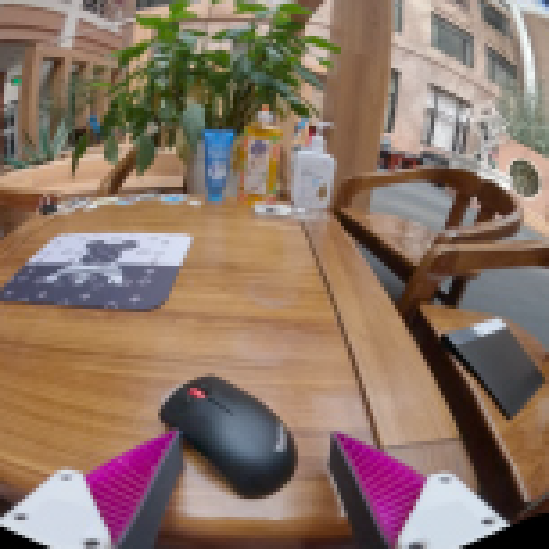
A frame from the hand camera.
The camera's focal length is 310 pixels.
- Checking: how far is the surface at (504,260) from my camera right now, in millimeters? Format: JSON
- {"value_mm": 690}
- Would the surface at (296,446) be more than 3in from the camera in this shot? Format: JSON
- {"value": true}
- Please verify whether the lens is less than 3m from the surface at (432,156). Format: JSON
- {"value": false}
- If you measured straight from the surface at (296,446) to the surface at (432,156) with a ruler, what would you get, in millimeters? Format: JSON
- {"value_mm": 7325}
